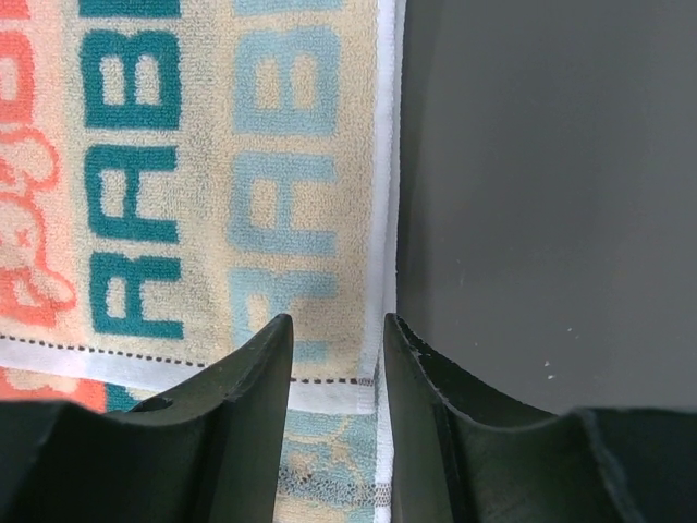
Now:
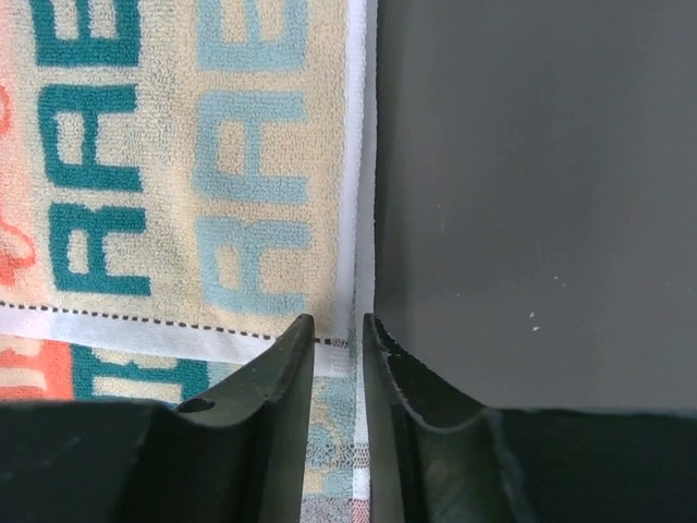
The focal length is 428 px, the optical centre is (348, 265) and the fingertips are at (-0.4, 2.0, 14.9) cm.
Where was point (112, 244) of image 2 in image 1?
[149, 291]
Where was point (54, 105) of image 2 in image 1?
[100, 163]
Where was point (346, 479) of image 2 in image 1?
[368, 517]
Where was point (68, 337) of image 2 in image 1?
[103, 376]
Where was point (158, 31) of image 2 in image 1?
[197, 97]
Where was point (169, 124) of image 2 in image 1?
[206, 183]
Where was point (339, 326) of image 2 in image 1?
[365, 366]
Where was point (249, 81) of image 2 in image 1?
[282, 144]
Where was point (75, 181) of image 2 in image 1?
[116, 232]
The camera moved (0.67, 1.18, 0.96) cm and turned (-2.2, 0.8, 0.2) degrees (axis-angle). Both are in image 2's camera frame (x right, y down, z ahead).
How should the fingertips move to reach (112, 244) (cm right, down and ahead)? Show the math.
Same point in image 1: (149, 291)
Lens distortion: small
With the camera's turn undone = (149, 291) rotated by (2.2, -0.8, -0.2) degrees = (142, 275)
Parallax in y = 275 − 244 = 31 px
Pixels from centre = 275 − 265 = 10 px
Depth = (focal length × move down − pixels from centre × move ahead) ÷ parallax = (428 × 1.18 − 10 × 0.96) ÷ 31 = (505.04 − 9.6) ÷ 31 = 495.44 ÷ 31 = 16.0 cm
Right of the camera = (x − centre x) × depth ÷ focal length = (112 − 348) × 16.0 ÷ 428 = -8.8 cm
Down from the camera = (y − centre y) × depth ÷ focal length = (244 − 265) × 16.0 ÷ 428 = -0.8 cm
Offset = (right, down, depth) − fingertips = (-8.8, -0.8, 16.0) − (-0.4, 2.0, 14.9) = (-8.4, -2.8, 1.1) cm
Is that point where the fingertips would close? no
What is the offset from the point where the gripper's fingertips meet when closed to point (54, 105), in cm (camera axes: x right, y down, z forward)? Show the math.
Same point in image 1: (100, 163)
Lens distortion: small
With the camera's turn undone = (100, 163) rotated by (2.2, -0.8, -0.2) degrees = (89, 145)
Parallax in y = 145 − 105 = 40 px
Pixels from centre = 145 − 265 = -120 px
Depth = (focal length × move down − pixels from centre × move ahead) ÷ parallax = (428 × 1.18 − (-120) × 0.96) ÷ 40 = (505.04 − (-115.2)) ÷ 40 = 620.24 ÷ 40 = 15.5 cm
Right of the camera ≈ -10.8 cm
Down from the camera ≈ -5.9 cm
Offset = (right, down, depth) − fingertips = (-10.8, -5.9, 15.5) − (-0.4, 2.0, 14.9) = (-10.4, -7.9, 0.6) cm
Is that point where the fingertips would close? no
